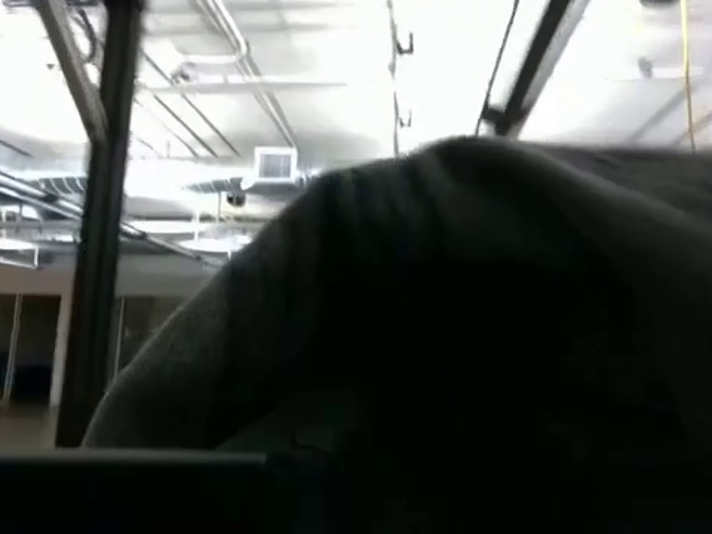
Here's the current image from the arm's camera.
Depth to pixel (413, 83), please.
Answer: 3.09 metres from the camera.
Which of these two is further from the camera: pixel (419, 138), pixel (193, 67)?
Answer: Pixel (419, 138), I'd say.
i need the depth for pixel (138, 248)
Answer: 4.99 metres, roughly.
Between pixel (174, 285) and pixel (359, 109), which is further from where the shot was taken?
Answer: Probably pixel (174, 285).
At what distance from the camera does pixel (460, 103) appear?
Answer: Around 3.28 metres.
